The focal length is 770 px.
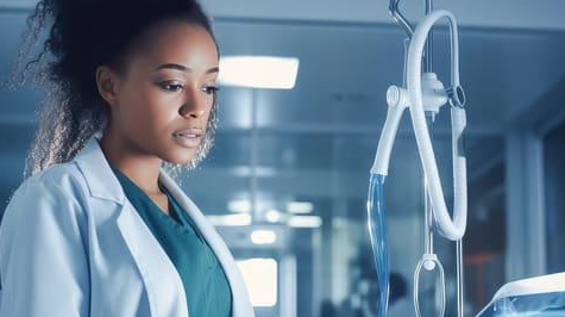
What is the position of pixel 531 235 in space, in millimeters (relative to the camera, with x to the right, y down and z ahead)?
(1622, 501, 4990)

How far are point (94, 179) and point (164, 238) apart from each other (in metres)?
0.14

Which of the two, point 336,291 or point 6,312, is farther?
point 336,291

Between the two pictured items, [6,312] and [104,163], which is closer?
[6,312]

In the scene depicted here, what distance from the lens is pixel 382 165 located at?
1.11 metres

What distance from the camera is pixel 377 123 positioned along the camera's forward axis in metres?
5.21

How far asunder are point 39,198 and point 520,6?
2.64 meters

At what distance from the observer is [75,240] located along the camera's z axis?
38.5 inches

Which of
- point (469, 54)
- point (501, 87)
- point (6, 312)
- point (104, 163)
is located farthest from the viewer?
point (501, 87)

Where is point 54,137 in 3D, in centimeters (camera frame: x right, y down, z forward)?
(-38, -3, 129)

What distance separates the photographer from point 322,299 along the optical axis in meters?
5.21

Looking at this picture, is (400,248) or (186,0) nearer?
(186,0)

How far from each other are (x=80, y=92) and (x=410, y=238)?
421 cm

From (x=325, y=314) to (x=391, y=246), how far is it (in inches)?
25.2

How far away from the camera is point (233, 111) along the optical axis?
15.8 feet

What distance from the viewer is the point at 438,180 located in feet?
3.40

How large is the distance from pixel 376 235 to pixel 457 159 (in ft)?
0.52

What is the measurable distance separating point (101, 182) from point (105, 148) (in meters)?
0.12

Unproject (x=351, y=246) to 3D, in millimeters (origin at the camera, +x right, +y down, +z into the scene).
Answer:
(472, 598, 5273)

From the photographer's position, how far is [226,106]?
4.68m

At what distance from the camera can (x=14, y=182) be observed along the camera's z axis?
17.9ft

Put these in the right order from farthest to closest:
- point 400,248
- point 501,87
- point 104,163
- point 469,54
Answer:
point 400,248
point 501,87
point 469,54
point 104,163

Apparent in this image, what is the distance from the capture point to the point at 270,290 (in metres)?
5.13
